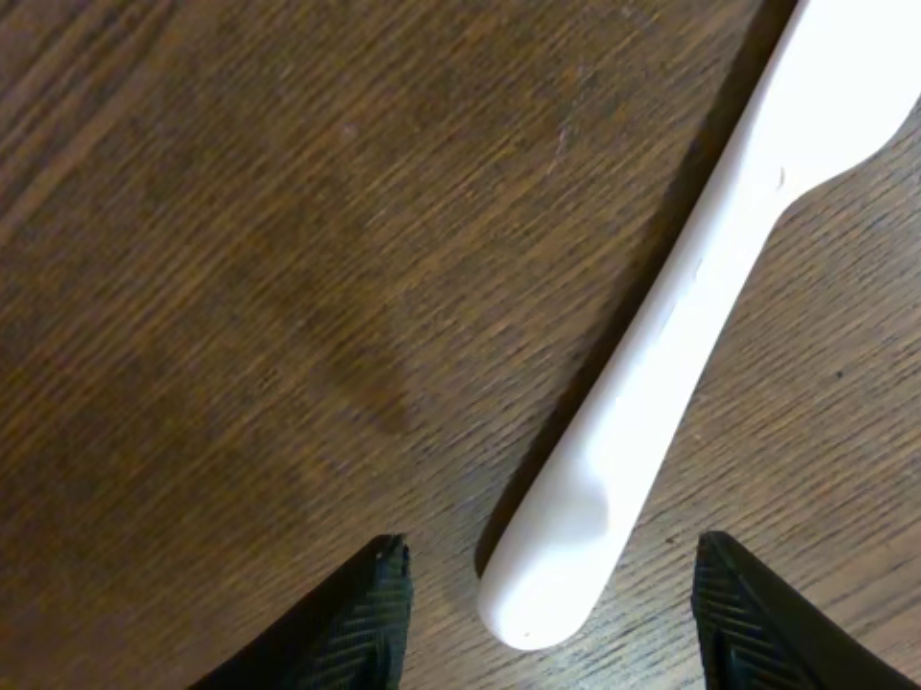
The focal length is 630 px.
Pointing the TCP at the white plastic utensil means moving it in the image up.
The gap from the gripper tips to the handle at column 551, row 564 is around 2 centimeters.
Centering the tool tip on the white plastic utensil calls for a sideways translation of 4 centimeters to the right.
